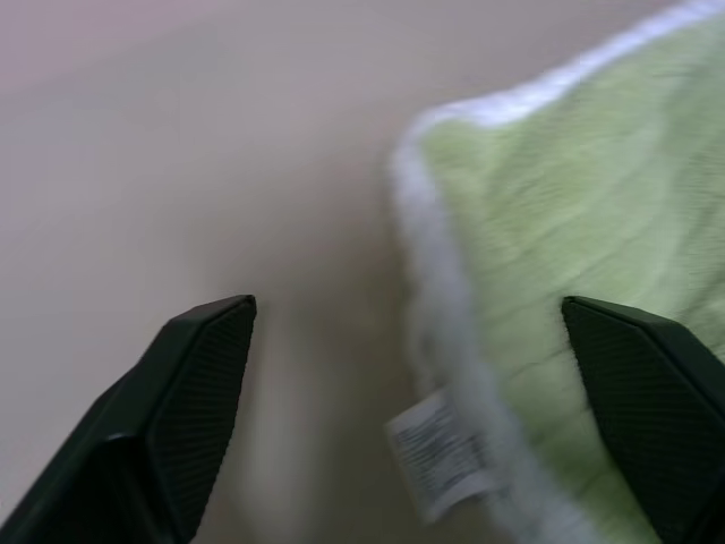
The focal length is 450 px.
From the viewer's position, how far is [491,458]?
0.085m

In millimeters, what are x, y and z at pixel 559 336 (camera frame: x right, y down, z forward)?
(41, 13, 92)

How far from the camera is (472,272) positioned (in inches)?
3.81

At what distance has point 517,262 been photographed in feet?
0.321

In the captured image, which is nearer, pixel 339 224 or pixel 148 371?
pixel 148 371

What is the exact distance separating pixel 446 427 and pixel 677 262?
0.068 m

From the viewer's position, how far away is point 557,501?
0.079 metres

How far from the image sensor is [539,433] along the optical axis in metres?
0.084

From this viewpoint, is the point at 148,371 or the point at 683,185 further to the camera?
the point at 683,185

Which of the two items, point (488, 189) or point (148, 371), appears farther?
point (488, 189)

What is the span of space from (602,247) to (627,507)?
0.054m

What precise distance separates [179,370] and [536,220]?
8.0 centimetres

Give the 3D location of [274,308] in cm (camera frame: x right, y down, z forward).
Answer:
(-2.0, 0.8, 10.4)

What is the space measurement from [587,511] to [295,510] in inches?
2.12

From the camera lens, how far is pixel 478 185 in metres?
0.104

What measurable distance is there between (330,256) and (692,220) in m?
0.088

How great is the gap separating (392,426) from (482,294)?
3.4 cm

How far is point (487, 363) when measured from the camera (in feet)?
0.295

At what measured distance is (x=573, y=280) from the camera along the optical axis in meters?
0.099

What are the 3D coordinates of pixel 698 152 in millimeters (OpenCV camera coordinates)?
(84, -30, 110)

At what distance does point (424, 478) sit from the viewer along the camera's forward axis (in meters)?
0.089
